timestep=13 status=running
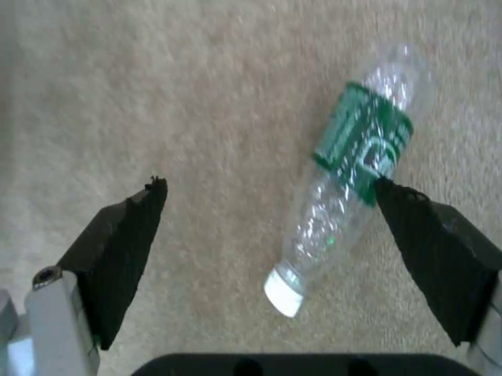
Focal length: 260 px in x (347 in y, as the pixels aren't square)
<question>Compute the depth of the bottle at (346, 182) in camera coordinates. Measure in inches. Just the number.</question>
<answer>7.4</answer>
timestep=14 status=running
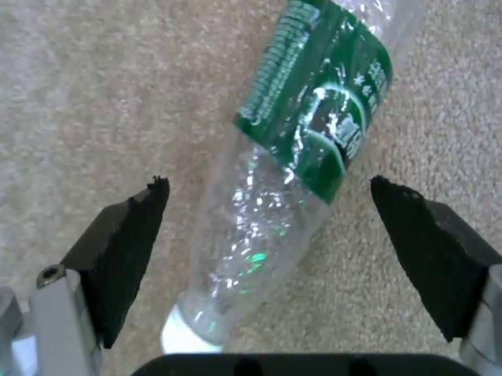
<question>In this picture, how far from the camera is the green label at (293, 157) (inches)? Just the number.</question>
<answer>4.4</answer>
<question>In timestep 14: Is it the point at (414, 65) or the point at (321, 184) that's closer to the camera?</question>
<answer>point at (321, 184)</answer>
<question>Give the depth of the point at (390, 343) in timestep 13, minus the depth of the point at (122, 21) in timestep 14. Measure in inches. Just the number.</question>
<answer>2.5</answer>
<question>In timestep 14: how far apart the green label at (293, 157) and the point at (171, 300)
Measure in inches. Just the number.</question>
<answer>4.2</answer>
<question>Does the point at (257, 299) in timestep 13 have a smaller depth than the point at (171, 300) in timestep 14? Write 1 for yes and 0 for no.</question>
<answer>0</answer>
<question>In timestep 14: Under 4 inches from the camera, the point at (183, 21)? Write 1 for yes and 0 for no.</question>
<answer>0</answer>
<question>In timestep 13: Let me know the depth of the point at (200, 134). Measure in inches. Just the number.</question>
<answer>10.2</answer>
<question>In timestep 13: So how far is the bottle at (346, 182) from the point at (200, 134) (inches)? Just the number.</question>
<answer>5.7</answer>
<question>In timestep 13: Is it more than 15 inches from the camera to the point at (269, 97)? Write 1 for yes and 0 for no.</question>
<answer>0</answer>
